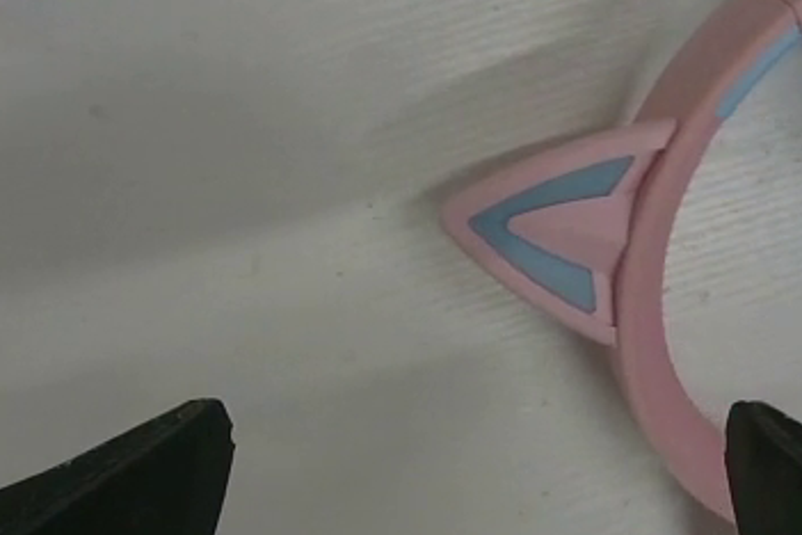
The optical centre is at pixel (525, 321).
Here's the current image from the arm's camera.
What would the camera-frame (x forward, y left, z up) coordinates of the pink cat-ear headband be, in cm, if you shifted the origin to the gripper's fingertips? (4.2, -1.6, 3.7)
